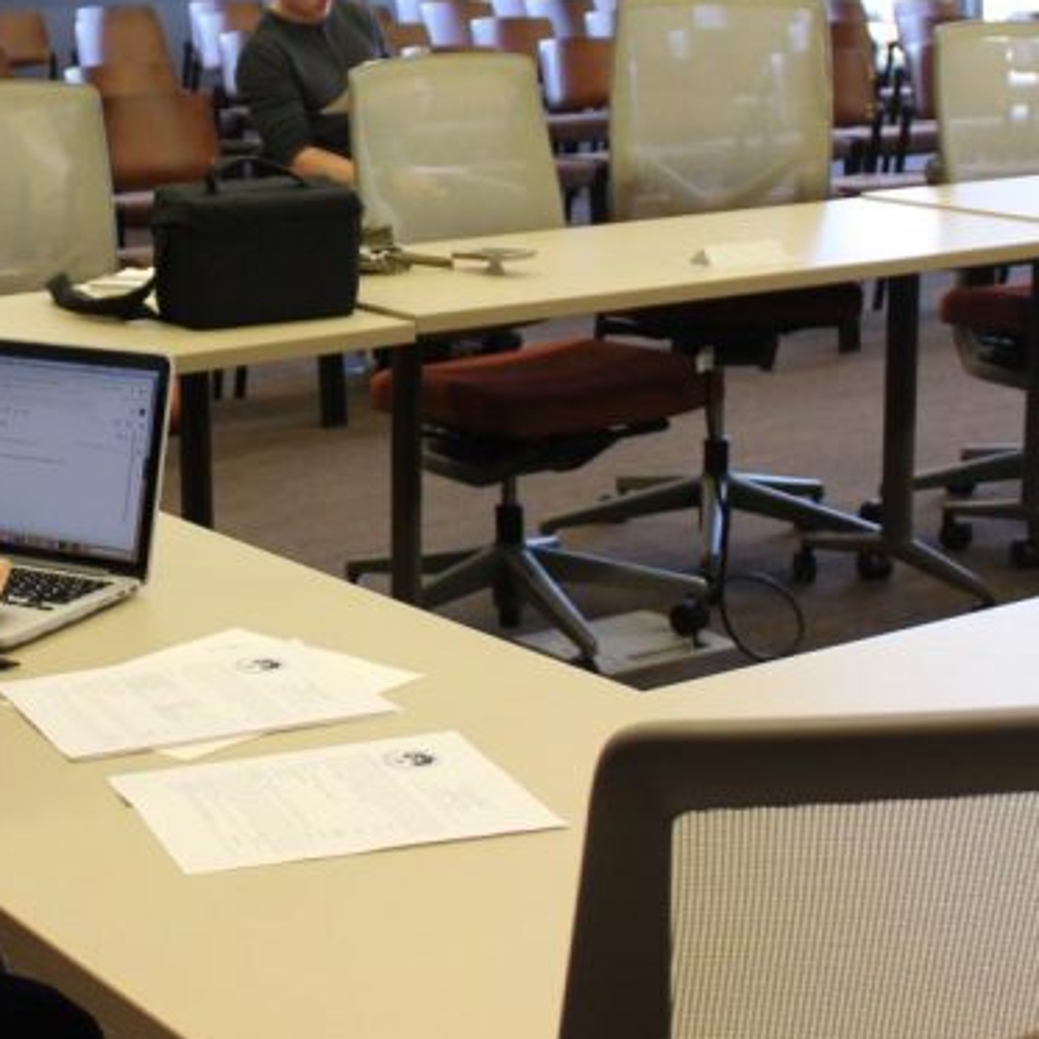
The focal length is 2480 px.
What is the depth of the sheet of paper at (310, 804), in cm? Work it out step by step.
Opposite edges: (112, 781), (563, 824)
True size: about 33.9 cm
Size in pixels = sqrt((563 - 112)^2 + (824 - 781)^2) = 453 px
Depth = focal length * true size / size in pixels = 2480 * 33.9 / 453 = 185.6 cm
